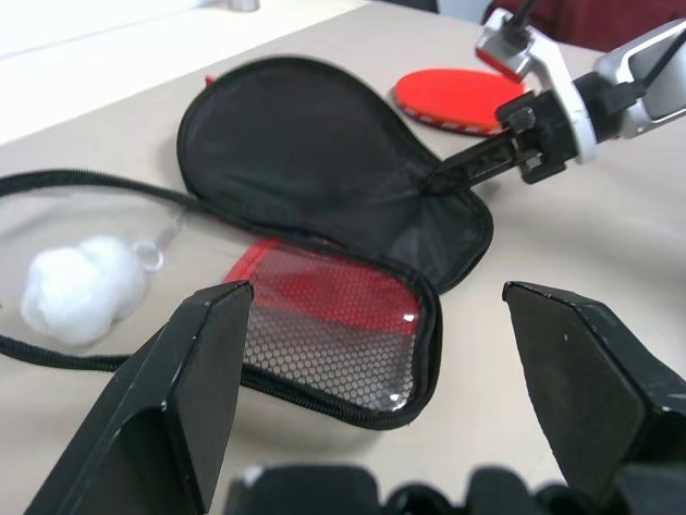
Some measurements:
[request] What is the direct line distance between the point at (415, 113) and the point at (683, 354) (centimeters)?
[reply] 32.3 centimeters
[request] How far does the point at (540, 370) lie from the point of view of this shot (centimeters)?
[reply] 8.7 centimeters
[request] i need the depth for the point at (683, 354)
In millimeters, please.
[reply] 262 millimeters
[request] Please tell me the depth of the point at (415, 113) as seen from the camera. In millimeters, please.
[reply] 462 millimeters
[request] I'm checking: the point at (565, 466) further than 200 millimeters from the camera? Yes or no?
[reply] No
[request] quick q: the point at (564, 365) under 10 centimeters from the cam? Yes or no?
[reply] Yes
